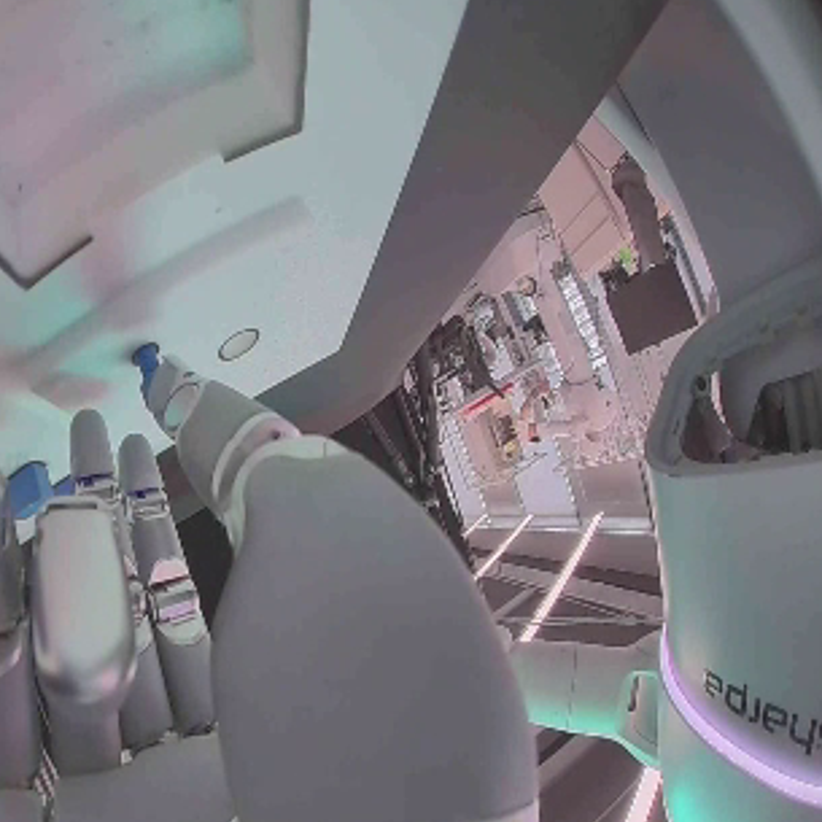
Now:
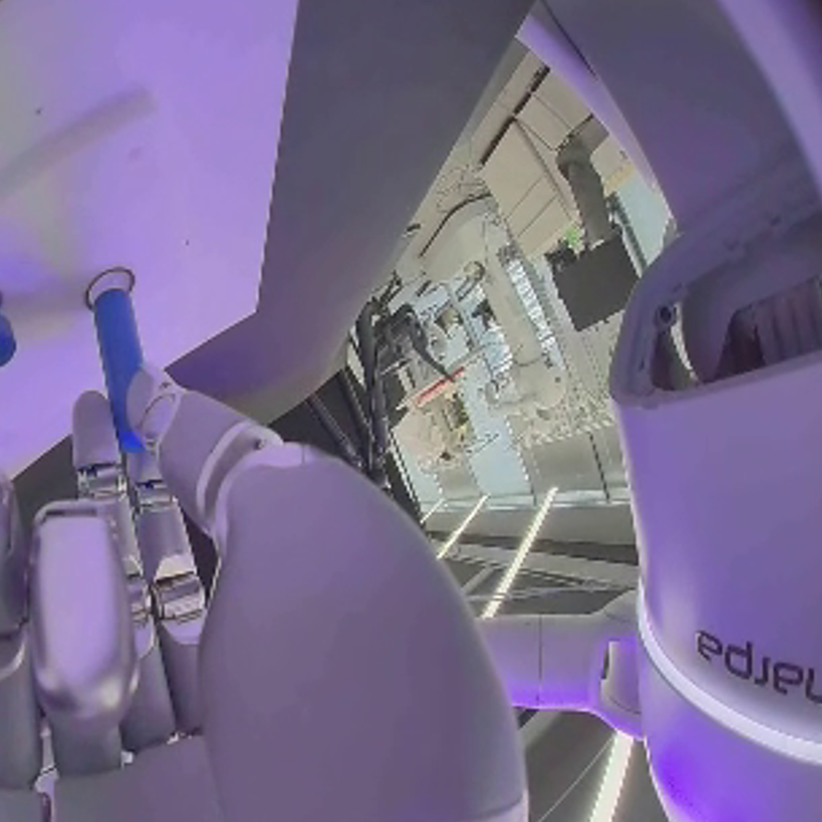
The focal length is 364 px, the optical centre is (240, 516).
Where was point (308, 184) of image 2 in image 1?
[399, 256]
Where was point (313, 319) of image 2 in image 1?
[383, 352]
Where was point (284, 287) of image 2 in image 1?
[364, 330]
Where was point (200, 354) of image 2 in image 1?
[285, 385]
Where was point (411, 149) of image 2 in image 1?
[485, 221]
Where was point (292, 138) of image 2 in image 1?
[394, 226]
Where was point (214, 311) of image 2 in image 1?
[306, 352]
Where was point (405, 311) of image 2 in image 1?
[456, 321]
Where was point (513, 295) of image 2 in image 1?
[565, 311]
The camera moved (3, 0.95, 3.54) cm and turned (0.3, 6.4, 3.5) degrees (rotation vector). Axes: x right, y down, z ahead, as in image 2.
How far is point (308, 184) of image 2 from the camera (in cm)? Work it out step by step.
Match in image 1: (399, 256)
Lens distortion: too large to triangulate
Depth ≈ 15.4 cm
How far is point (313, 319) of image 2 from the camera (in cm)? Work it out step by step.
Match in image 1: (383, 352)
Lens distortion: too large to triangulate
Depth ≈ 33.4 cm
